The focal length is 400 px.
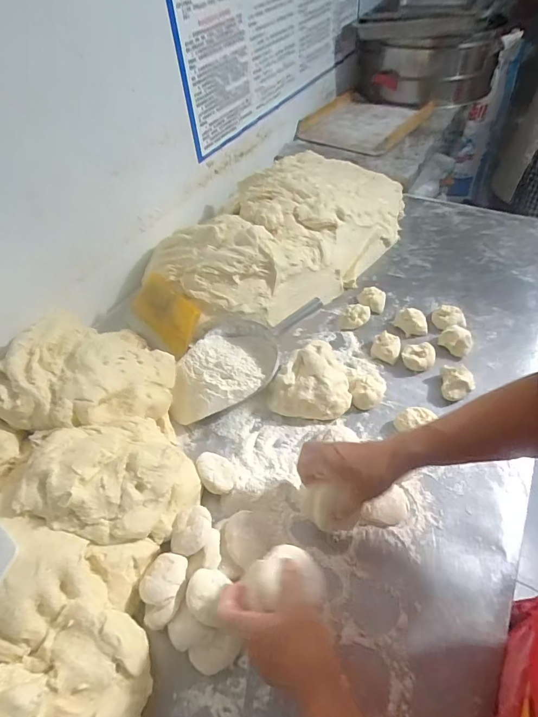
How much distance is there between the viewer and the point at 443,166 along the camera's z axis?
171.3 centimetres

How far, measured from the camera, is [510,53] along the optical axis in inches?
56.37

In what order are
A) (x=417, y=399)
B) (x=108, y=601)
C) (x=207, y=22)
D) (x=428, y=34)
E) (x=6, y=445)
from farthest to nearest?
(x=428, y=34)
(x=207, y=22)
(x=417, y=399)
(x=6, y=445)
(x=108, y=601)

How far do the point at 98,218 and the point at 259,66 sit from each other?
548 millimetres

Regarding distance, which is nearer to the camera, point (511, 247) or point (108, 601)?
point (108, 601)

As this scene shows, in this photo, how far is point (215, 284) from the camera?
0.706 meters

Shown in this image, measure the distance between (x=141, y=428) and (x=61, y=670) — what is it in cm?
26.2

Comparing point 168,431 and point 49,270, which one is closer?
point 168,431

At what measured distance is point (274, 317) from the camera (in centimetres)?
73.1

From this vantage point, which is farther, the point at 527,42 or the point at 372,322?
the point at 527,42

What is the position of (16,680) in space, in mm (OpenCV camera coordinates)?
(-232, 297, 372)

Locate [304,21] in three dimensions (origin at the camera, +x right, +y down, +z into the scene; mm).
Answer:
(93, -882, 1058)

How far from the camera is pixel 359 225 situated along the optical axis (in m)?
0.832

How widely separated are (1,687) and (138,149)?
762 mm

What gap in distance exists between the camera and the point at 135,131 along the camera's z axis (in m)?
0.693

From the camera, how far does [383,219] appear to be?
0.897 metres

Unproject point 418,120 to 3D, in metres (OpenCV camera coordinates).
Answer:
(0.502, -0.798, 1.354)

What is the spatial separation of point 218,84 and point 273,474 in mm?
777

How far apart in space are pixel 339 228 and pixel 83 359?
522 millimetres

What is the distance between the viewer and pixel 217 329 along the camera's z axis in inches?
27.41

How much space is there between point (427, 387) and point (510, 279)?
0.341 meters

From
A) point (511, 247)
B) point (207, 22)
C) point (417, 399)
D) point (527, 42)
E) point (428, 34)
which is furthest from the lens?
point (527, 42)

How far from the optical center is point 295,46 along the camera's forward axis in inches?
41.96
